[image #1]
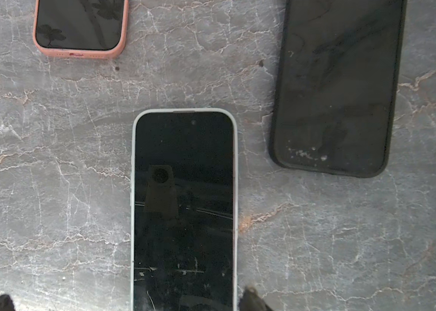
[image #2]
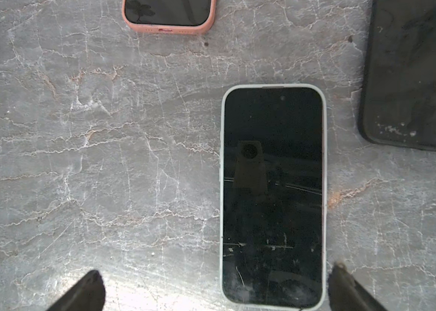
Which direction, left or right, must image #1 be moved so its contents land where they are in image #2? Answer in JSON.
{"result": "right"}

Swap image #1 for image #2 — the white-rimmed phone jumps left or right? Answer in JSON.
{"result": "right"}

